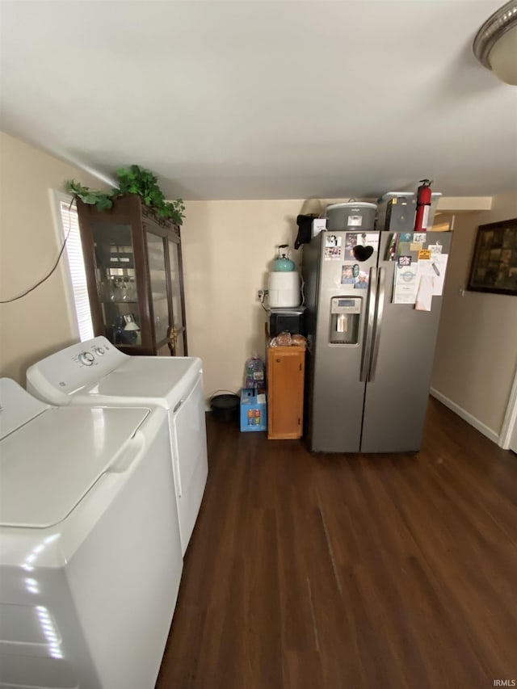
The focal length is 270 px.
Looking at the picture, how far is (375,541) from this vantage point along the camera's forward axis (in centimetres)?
155

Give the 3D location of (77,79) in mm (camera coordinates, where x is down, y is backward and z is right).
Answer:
(-924, -949, -630)

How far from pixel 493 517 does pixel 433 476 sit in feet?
1.27

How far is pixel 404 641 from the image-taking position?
44.4 inches

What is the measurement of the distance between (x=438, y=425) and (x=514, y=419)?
592 millimetres

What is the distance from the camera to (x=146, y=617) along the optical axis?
35.9 inches

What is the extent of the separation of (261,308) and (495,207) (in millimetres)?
2311

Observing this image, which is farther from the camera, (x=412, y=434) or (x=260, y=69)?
(x=412, y=434)

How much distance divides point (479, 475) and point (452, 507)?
50 centimetres

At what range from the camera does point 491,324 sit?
248 centimetres

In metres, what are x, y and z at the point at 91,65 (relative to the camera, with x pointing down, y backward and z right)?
(-0.90, -0.88, -0.54)

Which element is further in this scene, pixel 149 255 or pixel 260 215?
pixel 260 215

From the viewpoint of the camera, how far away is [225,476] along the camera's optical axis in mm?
2049

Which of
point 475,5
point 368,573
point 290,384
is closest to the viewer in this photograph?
point 475,5

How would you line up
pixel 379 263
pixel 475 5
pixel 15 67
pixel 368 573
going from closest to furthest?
pixel 475 5, pixel 15 67, pixel 368 573, pixel 379 263

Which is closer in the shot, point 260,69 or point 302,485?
point 260,69

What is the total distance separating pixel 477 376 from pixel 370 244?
1.83m

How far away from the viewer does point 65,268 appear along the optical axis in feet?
5.58

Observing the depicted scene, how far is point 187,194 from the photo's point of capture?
236cm

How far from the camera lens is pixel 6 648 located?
67 cm

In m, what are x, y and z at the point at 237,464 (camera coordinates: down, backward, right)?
(0.96, -2.17, -0.17)

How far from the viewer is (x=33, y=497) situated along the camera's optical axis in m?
0.69

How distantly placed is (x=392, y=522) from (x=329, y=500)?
1.25 feet
